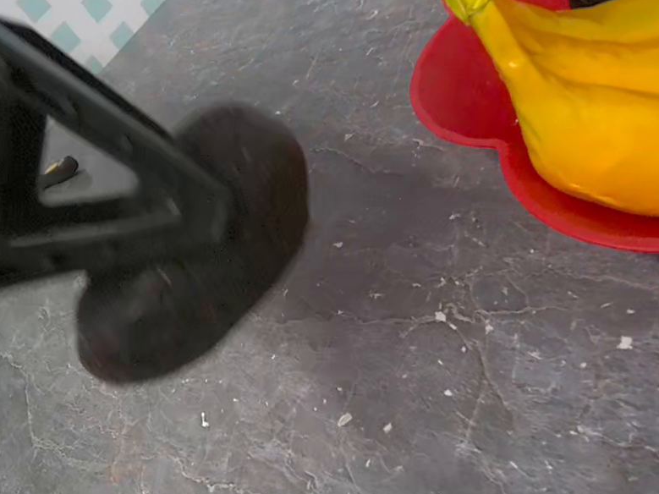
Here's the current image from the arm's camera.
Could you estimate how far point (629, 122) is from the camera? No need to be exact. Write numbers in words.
eighteen centimetres
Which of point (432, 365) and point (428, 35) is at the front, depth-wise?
point (432, 365)
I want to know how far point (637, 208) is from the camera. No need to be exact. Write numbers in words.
eighteen centimetres
